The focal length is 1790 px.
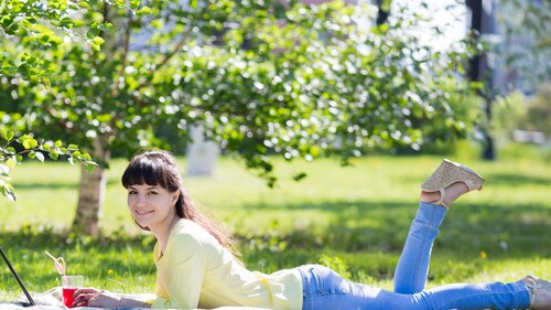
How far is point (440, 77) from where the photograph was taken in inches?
488

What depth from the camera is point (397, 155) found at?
35.6 meters

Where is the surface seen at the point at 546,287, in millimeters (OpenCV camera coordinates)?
(1116, 546, 7412)

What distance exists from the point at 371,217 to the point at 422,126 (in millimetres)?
3018

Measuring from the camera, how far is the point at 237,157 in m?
12.9

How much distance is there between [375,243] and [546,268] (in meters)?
2.92

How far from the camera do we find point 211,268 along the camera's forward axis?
727 cm

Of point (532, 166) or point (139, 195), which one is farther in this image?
point (532, 166)

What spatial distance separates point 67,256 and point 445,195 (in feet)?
12.1

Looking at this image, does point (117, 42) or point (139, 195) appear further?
point (117, 42)

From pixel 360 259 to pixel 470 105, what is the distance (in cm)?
1908

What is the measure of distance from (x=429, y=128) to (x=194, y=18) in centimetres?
223

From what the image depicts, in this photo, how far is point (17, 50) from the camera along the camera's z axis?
13.0m

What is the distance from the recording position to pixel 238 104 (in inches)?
476

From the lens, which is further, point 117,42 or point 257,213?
point 257,213

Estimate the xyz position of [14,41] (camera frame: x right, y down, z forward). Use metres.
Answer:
(-1.88, -0.82, 12.91)

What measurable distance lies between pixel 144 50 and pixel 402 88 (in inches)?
80.1

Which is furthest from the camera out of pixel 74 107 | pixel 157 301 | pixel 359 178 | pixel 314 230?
pixel 359 178

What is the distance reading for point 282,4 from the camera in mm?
12126

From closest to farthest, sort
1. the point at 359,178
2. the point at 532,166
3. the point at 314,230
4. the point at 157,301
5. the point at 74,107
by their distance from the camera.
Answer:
the point at 157,301
the point at 74,107
the point at 314,230
the point at 359,178
the point at 532,166

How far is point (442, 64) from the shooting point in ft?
40.4

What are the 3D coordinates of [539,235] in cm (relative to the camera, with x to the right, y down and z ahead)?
(231, 70, 1574)

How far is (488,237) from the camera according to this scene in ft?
49.7
